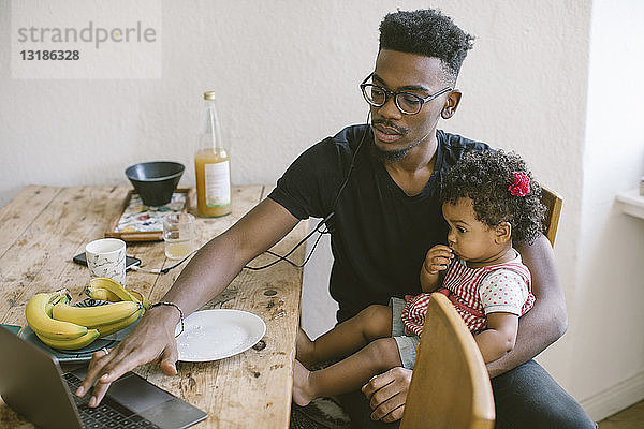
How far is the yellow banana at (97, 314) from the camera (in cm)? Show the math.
Endpoints: (51, 312), (143, 310)
True span ≈ 16.4 cm
Span in the image = √((143 − 51)² + (312 − 310)²) = 92 px
Focal length ≈ 710 px
Distance = focal length × true span ÷ span in the image = 710 × 16.4 ÷ 92 = 126.6 cm
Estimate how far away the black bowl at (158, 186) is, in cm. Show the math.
Endpoints: (124, 171), (184, 171)
True span ≈ 17.0 cm
Span in the image = 184 − 124 = 60 px
Distance = focal length × true span ÷ span in the image = 710 × 17.0 ÷ 60 = 201.2 cm
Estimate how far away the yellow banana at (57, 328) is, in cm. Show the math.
Endpoints: (31, 328), (86, 328)
True span ≈ 9.7 cm
Span in the image = 86 − 31 = 55 px
Distance = focal length × true span ÷ span in the image = 710 × 9.7 ÷ 55 = 125.2 cm
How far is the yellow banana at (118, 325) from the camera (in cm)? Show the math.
Endpoints: (99, 334), (143, 313)
True span ≈ 8.9 cm
Span in the image = √((143 − 99)² + (334 − 313)²) = 49 px
Distance = focal length × true span ÷ span in the image = 710 × 8.9 ÷ 49 = 129.0 cm
